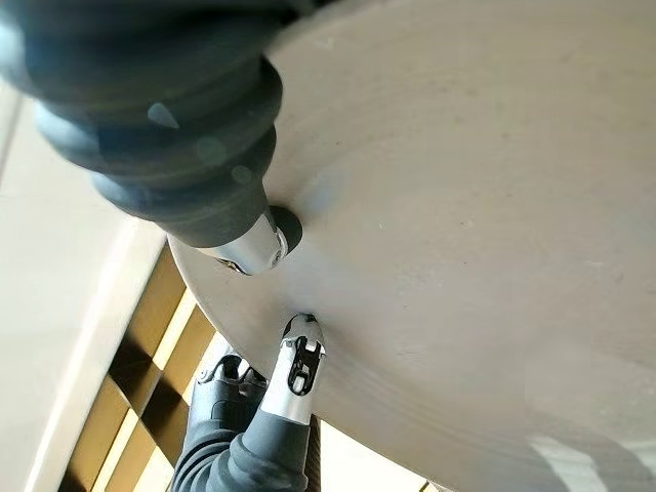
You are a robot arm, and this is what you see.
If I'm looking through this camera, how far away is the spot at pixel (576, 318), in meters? Approx. 0.095 m
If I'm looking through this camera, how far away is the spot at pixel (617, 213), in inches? Approx. 3.0 in
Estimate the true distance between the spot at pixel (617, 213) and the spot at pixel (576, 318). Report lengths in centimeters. Approx. 3.5 cm
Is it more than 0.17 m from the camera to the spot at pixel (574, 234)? No
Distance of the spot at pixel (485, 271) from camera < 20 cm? Yes
